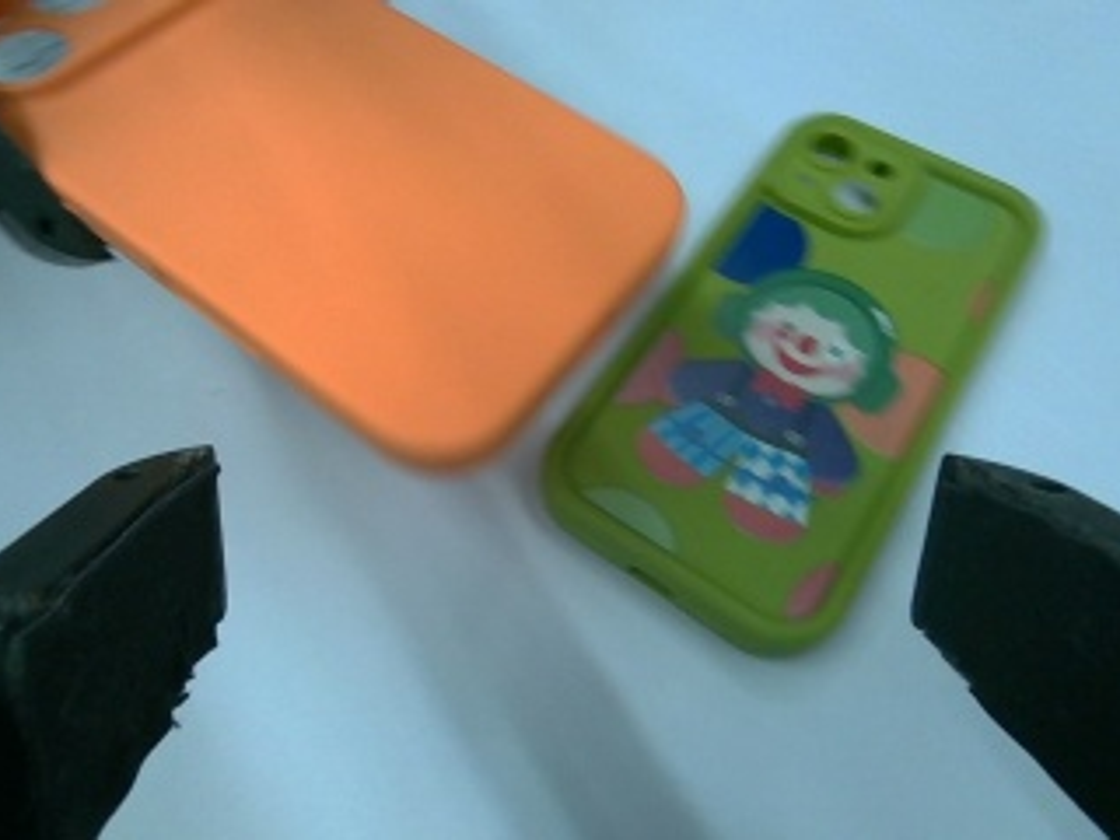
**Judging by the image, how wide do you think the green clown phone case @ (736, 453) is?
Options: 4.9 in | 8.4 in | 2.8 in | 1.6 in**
2.8 in

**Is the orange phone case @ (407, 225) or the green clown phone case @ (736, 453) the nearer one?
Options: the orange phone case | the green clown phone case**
the orange phone case

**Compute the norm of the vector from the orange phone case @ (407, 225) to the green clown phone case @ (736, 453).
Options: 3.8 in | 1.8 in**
3.8 in

